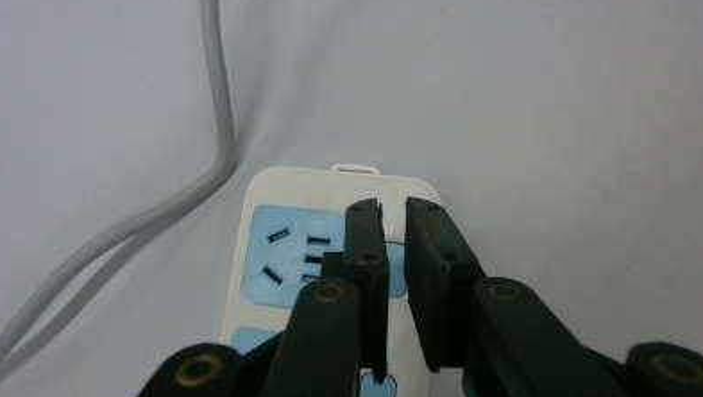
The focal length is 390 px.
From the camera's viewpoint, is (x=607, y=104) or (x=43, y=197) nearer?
(x=607, y=104)

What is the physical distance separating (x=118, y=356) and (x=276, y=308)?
87mm

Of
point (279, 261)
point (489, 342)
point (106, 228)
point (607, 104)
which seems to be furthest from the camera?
point (106, 228)

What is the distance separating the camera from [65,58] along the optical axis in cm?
20.1

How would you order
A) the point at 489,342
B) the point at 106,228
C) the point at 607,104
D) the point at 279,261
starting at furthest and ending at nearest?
the point at 106,228 > the point at 607,104 > the point at 279,261 > the point at 489,342

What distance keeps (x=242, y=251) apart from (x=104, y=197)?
0.09 metres

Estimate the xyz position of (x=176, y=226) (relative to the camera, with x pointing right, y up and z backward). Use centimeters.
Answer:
(-7.8, -1.2, -17.3)

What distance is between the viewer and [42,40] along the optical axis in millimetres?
205

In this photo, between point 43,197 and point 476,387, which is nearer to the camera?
point 476,387

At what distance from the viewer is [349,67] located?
17.6 centimetres

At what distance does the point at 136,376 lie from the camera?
0.16m

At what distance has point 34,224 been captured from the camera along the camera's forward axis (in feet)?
0.60

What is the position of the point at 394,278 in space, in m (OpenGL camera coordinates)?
(0.014, -0.025, -0.122)

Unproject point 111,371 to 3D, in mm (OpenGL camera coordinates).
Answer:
(-102, -73, -165)

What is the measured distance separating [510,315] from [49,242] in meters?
0.20

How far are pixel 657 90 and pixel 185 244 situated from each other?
0.21m

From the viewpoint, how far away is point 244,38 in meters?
0.19

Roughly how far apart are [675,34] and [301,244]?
0.577ft

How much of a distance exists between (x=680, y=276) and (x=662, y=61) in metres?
0.09

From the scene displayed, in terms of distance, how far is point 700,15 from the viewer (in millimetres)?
160

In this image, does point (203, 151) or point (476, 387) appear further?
point (203, 151)

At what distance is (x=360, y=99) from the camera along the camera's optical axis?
0.564 ft

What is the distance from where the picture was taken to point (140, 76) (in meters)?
0.19
